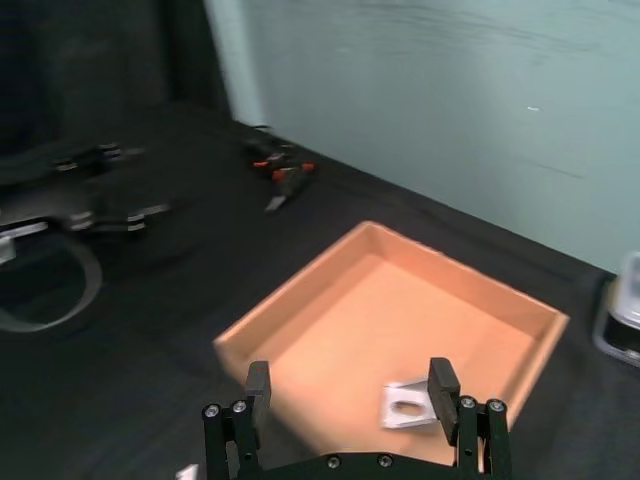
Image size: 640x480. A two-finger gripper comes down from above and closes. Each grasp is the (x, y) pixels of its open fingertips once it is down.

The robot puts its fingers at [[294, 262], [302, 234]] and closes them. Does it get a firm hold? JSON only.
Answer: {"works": false, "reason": "misses"}

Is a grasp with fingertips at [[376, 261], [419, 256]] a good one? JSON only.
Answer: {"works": false, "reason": "slips"}

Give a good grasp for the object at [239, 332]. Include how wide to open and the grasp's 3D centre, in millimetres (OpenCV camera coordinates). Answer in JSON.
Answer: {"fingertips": [[501, 369], [548, 403]], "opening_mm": 39, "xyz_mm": [159, 113, 303]}

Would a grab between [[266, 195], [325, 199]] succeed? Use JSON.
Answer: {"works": false, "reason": "off_balance"}

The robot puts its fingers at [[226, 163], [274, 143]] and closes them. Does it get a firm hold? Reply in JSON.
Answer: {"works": false, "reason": "off_balance"}

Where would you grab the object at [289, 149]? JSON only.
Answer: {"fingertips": [[254, 176], [318, 169]]}

